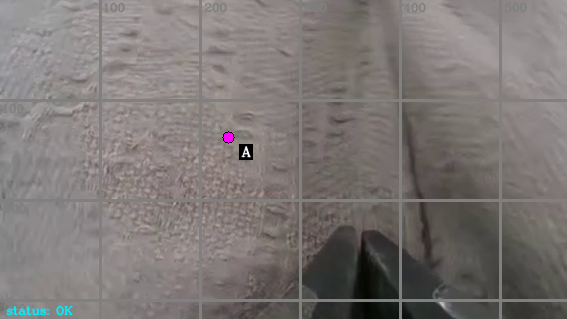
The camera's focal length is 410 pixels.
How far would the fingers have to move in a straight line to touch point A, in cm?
4.8

